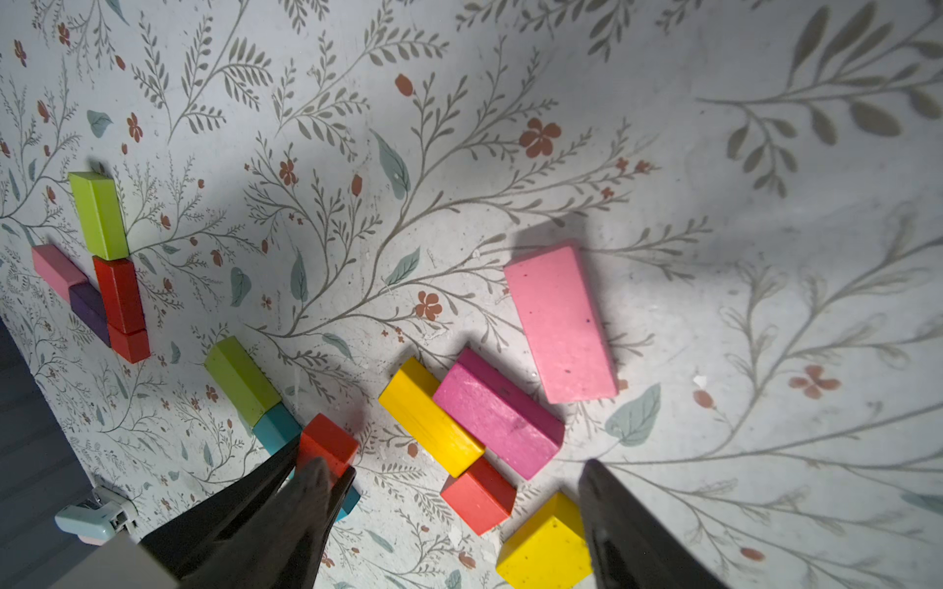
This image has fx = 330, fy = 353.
How far must I translate sideways so my jaws align with the yellow block at (407, 401)?
A) right by 0.028 metres B) left by 0.028 metres

B

How far must you still advance to be level with the magenta block at (518, 430)?
A) 0.132 metres B) 0.048 metres C) 0.080 metres

B

Gripper needs to face the square red block at (479, 494). What's the shift across and up/down?
A) right by 0.011 metres, then down by 0.083 metres B) right by 0.011 metres, then up by 0.083 metres

A

In the approach direction, what's the distance between the fingertips and the yellow block at (407, 401)?
A) 0.195 metres B) 0.322 metres C) 0.072 metres D) 0.118 metres

C

how much do we shift the wrist sideways to center the fingers on the magenta block at (518, 430)
A) left by 0.028 metres B) right by 0.028 metres

B

How much approach distance remains between the fingertips and the square red block at (479, 494)?
A) 0.070 metres B) 0.141 metres C) 0.099 metres D) 0.050 metres

D

